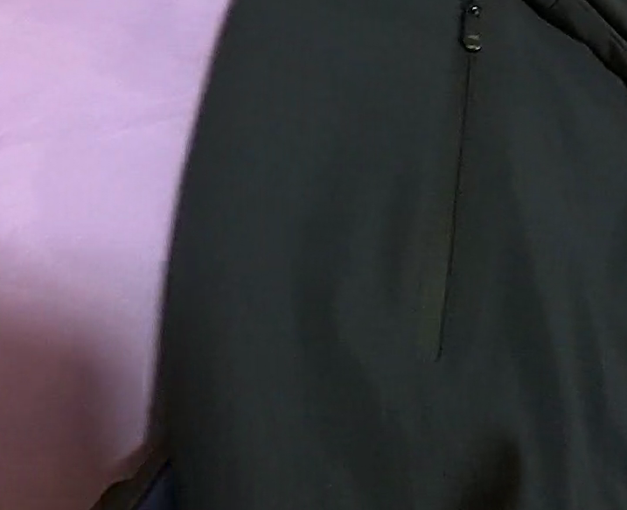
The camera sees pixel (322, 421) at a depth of 0.122 meters.
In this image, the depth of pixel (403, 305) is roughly 0.145 meters.
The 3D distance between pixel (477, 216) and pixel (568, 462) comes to 0.089 meters.
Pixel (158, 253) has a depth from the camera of 0.124 meters.
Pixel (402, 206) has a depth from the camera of 0.158 meters.
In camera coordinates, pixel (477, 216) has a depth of 0.174 meters.
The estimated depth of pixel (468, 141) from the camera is 0.185 meters.
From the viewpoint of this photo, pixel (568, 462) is 0.154 meters away.
